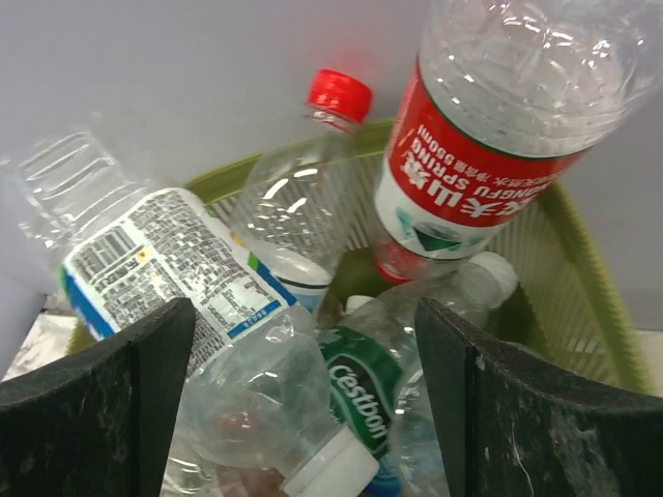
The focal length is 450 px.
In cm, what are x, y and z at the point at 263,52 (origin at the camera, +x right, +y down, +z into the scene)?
(-3.5, -10.1, 23.1)

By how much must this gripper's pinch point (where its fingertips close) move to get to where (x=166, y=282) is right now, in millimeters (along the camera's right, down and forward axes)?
(-46, -8, 2)

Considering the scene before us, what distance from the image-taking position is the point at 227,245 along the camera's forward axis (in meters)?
0.161

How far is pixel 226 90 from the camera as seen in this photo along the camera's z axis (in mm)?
260

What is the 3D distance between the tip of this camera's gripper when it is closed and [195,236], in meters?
0.047

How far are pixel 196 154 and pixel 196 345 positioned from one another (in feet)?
0.691

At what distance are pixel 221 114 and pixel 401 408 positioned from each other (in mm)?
201

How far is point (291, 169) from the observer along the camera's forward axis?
20.8cm

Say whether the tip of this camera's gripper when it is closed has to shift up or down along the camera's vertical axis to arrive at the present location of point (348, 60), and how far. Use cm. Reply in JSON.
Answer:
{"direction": "up", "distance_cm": 11.3}

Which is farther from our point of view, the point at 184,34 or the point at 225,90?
the point at 225,90

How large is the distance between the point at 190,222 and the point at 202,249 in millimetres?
14

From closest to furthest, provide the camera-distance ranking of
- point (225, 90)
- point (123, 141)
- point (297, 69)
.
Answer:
point (297, 69) < point (225, 90) < point (123, 141)

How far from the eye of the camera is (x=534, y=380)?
0.079m

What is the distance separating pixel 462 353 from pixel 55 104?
32.5cm

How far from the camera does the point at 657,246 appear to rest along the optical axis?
299mm

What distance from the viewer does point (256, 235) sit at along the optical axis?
0.666 feet

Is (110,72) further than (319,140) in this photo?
Yes

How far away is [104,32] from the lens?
0.788ft

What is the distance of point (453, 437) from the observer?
11.0 centimetres

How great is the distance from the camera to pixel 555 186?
0.613 feet

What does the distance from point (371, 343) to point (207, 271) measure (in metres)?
0.090

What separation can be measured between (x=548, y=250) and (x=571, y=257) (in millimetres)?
17

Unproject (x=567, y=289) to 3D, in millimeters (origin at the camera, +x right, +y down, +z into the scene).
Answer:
(97, 17, 186)

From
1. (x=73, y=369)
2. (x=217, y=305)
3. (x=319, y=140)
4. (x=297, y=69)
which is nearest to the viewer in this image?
(x=73, y=369)

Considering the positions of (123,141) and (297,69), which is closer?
(297,69)

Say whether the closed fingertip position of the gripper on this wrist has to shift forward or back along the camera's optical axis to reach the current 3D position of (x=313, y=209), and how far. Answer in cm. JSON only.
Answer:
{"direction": "forward", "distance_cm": 5.4}

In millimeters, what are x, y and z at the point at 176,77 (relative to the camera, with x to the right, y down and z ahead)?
(-90, -100, 260)
